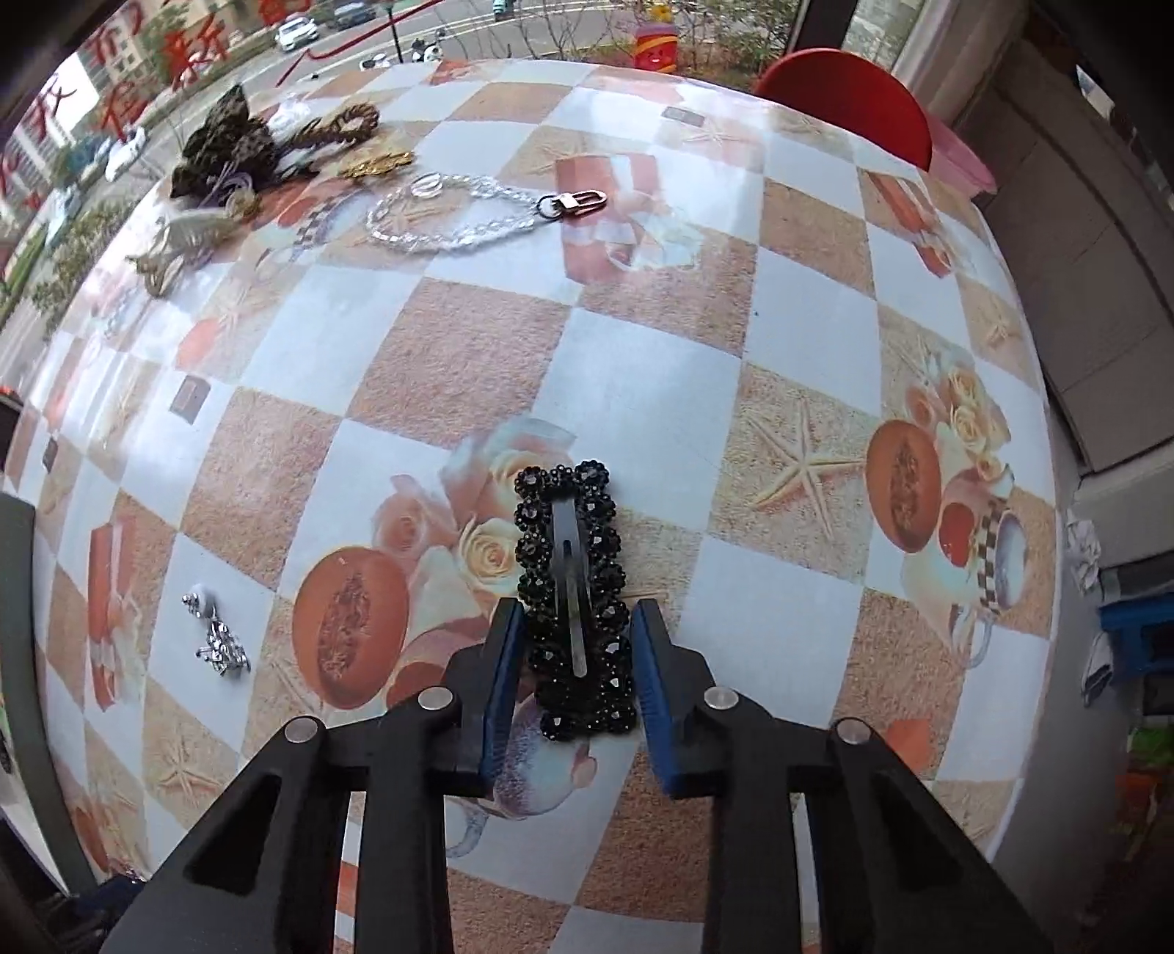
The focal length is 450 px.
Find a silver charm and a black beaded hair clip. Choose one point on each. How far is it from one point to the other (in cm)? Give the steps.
Silver charm: pixel (221, 654), depth ≈ 12.0 cm
Black beaded hair clip: pixel (572, 581), depth ≈ 12.4 cm
Difference in the image plane ≈ 13.2 cm
Depth difference = 12.4 - 12.0 = 0.4 cm
Distance = √(difference in the image plane² + depth difference²) = √(13.2² + 0.4²) = 13.2 cm
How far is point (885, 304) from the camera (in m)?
0.160
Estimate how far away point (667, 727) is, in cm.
7.4
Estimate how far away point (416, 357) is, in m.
0.149
